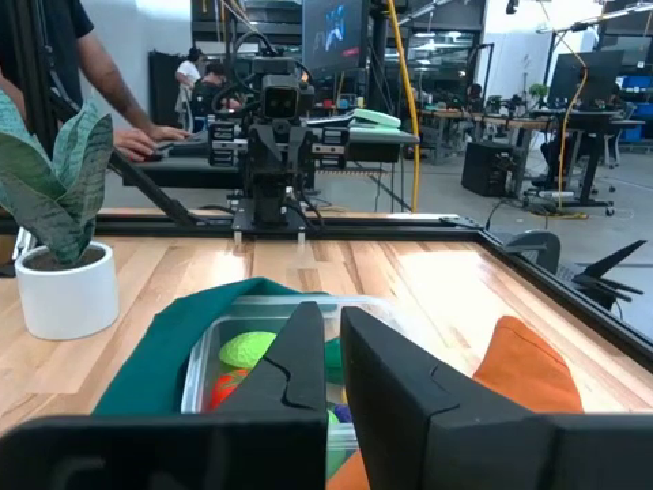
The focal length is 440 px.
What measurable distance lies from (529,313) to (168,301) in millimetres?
433

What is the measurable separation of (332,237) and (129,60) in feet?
15.030

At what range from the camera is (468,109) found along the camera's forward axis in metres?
4.921

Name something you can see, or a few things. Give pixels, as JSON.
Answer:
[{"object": "person", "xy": [55, 55]}]

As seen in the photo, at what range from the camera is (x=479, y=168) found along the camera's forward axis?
4.515m

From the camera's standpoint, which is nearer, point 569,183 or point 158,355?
point 158,355

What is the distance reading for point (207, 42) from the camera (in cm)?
452.1

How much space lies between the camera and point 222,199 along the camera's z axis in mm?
1062

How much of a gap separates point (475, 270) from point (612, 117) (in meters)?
4.120

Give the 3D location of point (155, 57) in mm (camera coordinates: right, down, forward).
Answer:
(-1785, -1953, 4441)

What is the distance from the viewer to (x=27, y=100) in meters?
0.634

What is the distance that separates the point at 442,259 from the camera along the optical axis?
0.703 metres

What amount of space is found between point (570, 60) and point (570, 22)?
0.754 meters

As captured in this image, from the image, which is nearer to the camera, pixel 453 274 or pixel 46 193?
pixel 46 193

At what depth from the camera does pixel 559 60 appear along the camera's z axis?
423.8cm

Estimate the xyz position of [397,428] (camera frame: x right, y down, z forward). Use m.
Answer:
(0.011, 0.028, 0.067)

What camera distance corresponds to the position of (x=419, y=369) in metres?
0.074

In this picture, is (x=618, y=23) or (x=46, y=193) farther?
(x=618, y=23)
